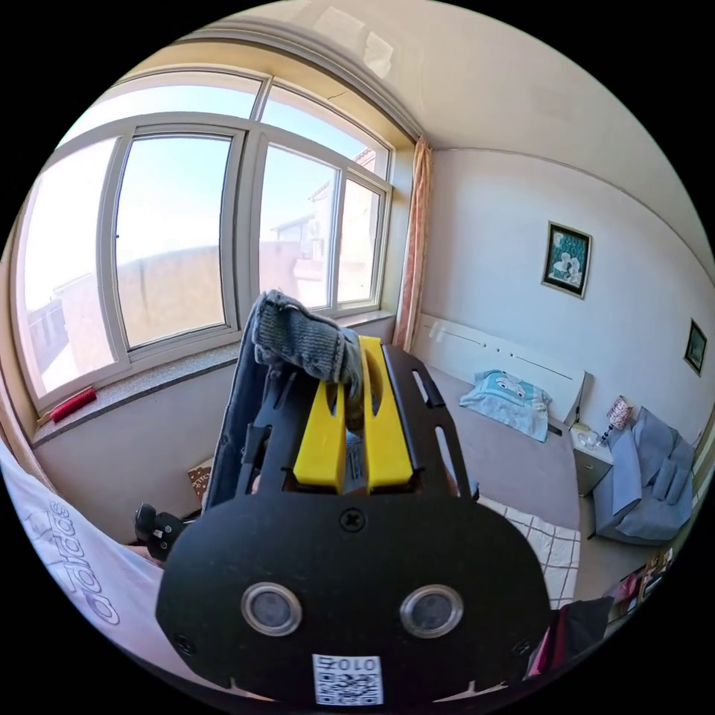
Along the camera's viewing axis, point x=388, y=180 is 1.8 metres out.
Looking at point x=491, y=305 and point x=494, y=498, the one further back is point x=491, y=305.
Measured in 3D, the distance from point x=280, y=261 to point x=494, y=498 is 2.1 metres.
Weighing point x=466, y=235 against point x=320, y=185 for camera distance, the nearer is point x=320, y=185.
